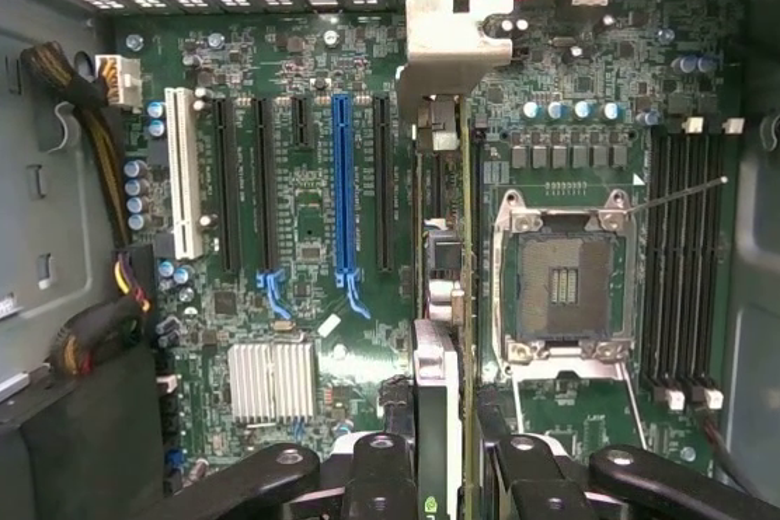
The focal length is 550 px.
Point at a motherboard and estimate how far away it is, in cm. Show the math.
Location: (292, 210)
Edge pixels: (134, 213), (733, 216)
Size in the image = √((733 − 134)² + (216 − 213)²) = 599 px
True size ≈ 31.7 cm
Depth = focal length × true size ÷ size in the image = 550 × 31.7 ÷ 599 = 29.1 cm
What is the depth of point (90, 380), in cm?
22.8
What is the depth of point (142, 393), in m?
0.27
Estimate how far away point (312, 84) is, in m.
0.28
